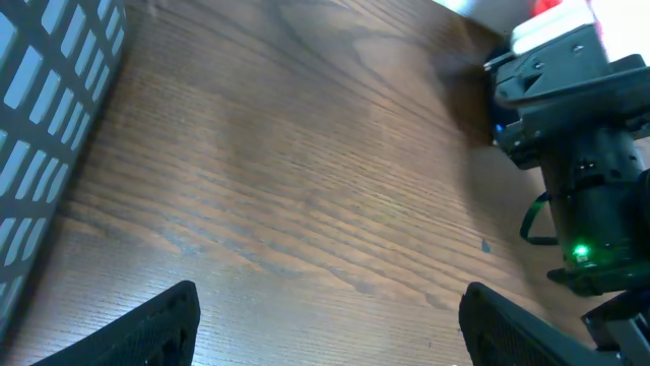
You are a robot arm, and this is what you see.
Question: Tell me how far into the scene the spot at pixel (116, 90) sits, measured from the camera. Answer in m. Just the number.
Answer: 0.274

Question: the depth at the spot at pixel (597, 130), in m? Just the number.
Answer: 0.222

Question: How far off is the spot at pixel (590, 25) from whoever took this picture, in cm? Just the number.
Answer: 19.6

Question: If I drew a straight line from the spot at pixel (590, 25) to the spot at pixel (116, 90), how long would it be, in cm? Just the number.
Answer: 34.5

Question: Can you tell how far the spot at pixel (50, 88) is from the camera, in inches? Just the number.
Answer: 6.3

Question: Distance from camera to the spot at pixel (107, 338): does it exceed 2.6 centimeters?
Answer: Yes.

